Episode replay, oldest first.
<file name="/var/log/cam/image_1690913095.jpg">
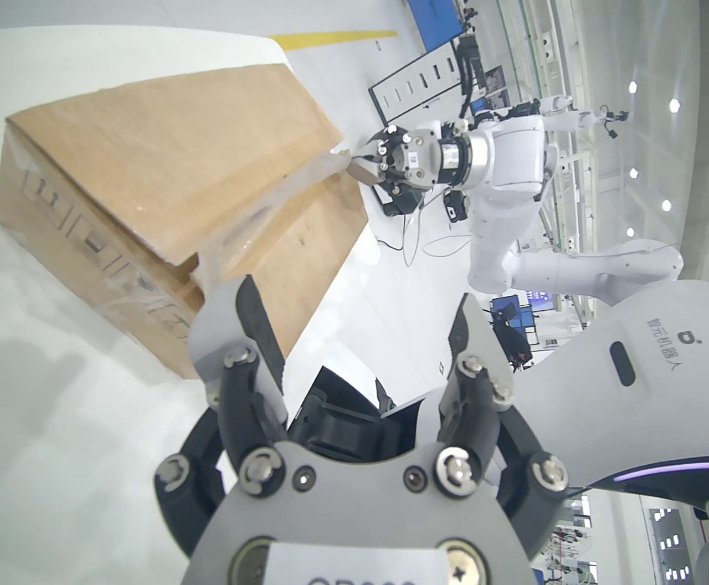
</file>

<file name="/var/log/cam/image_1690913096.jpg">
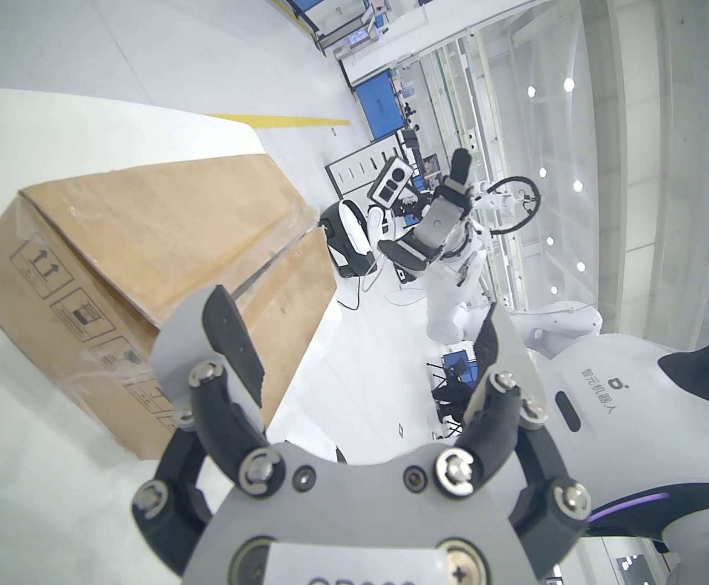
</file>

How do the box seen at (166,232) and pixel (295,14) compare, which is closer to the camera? The box seen at (166,232)
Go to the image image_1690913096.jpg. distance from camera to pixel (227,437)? ~0.06 meters
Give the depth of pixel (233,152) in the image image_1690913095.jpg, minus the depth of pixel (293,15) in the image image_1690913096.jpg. -3.18 meters
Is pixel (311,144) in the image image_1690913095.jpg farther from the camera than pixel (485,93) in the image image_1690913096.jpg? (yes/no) No
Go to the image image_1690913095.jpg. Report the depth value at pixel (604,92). ~4.39 meters
